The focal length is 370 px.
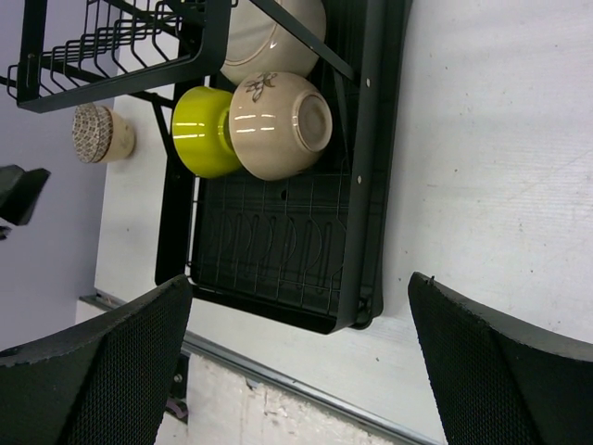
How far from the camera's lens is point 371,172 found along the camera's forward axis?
14.76 inches

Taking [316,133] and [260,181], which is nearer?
[316,133]

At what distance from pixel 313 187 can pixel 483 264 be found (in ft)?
0.680

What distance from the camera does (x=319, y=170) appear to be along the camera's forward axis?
0.447m

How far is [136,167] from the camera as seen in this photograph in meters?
0.726

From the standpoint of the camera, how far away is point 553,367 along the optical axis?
63 millimetres

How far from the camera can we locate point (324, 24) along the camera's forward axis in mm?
411

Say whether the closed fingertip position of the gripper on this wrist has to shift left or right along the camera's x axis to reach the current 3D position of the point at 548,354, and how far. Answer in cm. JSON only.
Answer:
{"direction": "right", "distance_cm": 4.8}

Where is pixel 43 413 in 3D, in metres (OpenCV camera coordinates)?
(-0.047, 0.033, 0.064)

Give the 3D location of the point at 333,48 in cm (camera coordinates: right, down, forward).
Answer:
(3.3, -20.6, 41.7)

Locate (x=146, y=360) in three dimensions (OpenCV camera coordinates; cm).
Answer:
(-4.6, 3.8, 10.5)

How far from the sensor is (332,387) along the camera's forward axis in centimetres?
45.9

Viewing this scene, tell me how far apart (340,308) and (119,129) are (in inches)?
22.43

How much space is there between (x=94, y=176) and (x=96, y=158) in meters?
0.156

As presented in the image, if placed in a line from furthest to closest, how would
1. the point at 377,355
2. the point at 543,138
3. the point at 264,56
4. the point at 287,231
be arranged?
the point at 287,231, the point at 377,355, the point at 264,56, the point at 543,138

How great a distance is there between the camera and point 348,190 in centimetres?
42.0

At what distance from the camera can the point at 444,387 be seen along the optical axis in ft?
0.371

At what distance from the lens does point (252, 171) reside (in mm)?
374

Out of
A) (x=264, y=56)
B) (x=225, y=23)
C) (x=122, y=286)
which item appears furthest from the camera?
(x=122, y=286)

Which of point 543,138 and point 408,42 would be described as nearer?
point 543,138

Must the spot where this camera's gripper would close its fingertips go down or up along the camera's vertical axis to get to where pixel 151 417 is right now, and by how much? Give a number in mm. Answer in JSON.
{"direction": "down", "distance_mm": 39}

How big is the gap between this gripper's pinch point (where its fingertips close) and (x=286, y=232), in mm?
324

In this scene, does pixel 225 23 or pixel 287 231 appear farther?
pixel 287 231

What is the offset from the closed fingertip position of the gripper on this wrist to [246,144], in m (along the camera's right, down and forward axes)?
(-0.055, -0.099, 0.205)

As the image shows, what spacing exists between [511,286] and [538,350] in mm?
321

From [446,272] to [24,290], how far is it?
2.659 ft

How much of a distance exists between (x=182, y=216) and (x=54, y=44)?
0.522m
